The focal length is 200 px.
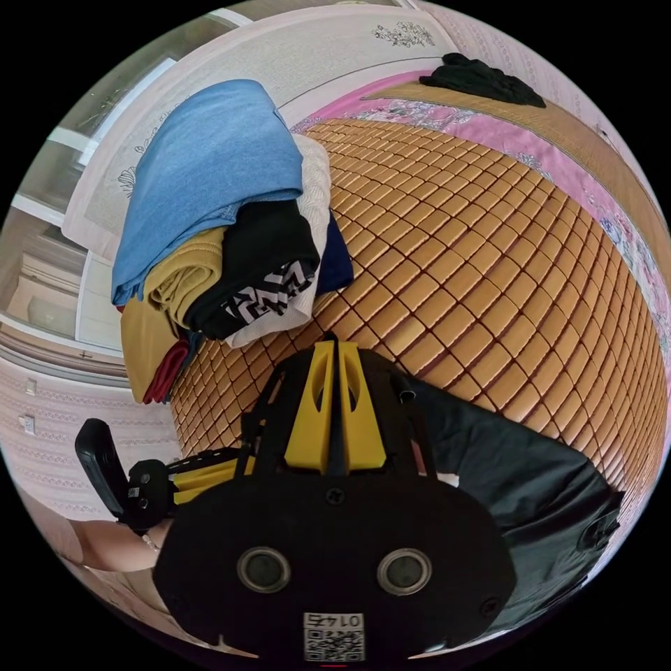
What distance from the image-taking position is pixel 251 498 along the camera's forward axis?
42mm

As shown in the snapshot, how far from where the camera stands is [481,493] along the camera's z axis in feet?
0.342

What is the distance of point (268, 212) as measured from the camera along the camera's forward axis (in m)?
0.131

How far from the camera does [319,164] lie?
0.170 metres

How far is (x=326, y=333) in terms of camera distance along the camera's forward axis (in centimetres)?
20.3

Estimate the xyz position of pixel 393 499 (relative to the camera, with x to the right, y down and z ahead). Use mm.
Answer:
(16, 42, 42)

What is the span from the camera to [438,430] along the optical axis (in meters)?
0.132

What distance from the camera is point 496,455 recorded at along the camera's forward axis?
0.107 m

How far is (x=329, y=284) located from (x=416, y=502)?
7.36 inches

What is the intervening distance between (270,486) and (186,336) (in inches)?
12.95

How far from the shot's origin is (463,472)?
0.378 ft

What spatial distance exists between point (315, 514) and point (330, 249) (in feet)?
0.663

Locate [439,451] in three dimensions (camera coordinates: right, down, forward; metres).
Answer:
(0.080, 0.085, 0.128)

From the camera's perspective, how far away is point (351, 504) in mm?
42

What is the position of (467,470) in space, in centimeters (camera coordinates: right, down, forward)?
(10.2, 10.0, 11.4)
